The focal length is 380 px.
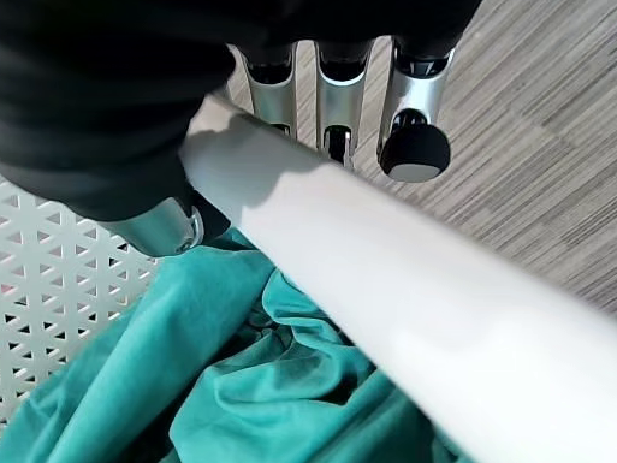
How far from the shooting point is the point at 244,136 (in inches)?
3.41

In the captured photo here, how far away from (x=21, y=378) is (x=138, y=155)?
18.5cm

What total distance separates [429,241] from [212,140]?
5.5 cm

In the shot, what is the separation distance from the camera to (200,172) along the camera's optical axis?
0.09 m

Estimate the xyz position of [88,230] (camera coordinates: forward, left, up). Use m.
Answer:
(0.179, 0.104, 0.001)

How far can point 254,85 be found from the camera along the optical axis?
13.0 centimetres

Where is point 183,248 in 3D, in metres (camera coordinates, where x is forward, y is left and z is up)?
(0.095, 0.032, -0.004)

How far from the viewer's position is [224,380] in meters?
0.12

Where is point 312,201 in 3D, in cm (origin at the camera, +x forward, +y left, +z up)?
(7.1, -0.1, 0.6)

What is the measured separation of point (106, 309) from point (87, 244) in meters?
0.04

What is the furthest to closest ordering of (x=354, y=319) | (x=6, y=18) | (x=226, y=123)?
(x=226, y=123), (x=354, y=319), (x=6, y=18)

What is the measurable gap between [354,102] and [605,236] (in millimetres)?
706

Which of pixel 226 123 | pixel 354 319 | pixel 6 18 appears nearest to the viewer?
pixel 6 18

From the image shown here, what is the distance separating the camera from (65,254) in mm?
177

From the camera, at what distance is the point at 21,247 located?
16.8 cm

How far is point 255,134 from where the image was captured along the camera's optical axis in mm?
87

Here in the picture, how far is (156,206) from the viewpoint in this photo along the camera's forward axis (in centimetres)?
7.8

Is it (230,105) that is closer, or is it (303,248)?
(303,248)

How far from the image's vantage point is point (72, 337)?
0.19m

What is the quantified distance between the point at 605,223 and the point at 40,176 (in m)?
0.80

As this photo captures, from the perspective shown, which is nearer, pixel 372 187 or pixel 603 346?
pixel 603 346

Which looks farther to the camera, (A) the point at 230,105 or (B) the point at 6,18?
(A) the point at 230,105

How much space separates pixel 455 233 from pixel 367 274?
0.053 ft
